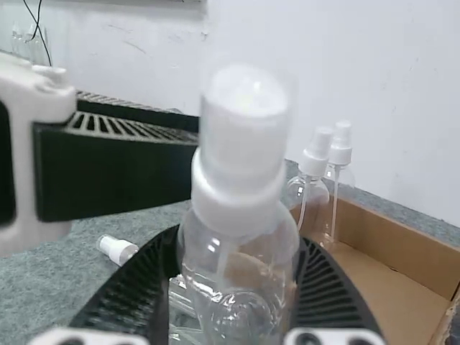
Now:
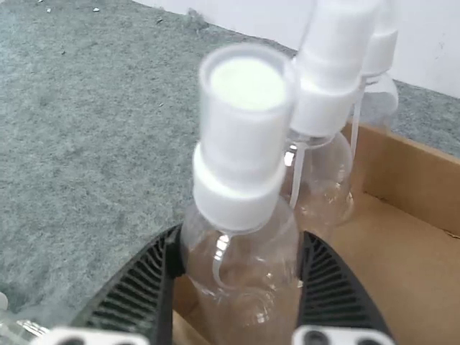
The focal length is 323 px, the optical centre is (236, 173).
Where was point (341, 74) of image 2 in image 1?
[321, 152]
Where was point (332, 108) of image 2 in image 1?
[317, 164]
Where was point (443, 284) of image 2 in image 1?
[383, 291]
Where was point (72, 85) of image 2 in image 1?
hidden
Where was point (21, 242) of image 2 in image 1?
[140, 234]
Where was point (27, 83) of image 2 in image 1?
hidden
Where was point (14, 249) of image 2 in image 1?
[137, 236]
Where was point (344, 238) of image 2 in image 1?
hidden
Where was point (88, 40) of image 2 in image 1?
hidden
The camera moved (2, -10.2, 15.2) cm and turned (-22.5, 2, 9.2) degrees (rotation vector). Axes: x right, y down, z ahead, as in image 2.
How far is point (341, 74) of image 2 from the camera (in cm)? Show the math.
Same point in image 1: (321, 152)
Lens distortion: small
Corrected for the turn = (321, 152) rotated by (22.5, -2, -9.2) degrees = (302, 1)
Disparity in y = 1 - 74 = -73 px
Pixels from centre = 1 - 173 = -172 px
Depth = (focal length × move down - pixels from centre × move ahead) / disparity = (323 × (-10.2) - (-172) × 15.2) / (-73) = (-3294.6 - (-2614.4)) / (-73) = -680.2 / (-73) = 9.3 cm
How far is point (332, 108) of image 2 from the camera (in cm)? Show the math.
Same point in image 1: (317, 164)
Lens distortion: small
Corrected for the turn = (317, 164) rotated by (22.5, -2, -9.2) degrees = (299, 16)
Disparity in y = 16 - 108 = -92 px
Pixels from centre = 16 - 173 = -157 px
Depth = (focal length × move down - pixels from centre × move ahead) / disparity = (323 × (-10.2) - (-157) × 15.2) / (-92) = (-3294.6 - (-2386.4)) / (-92) = -908.2 / (-92) = 9.9 cm
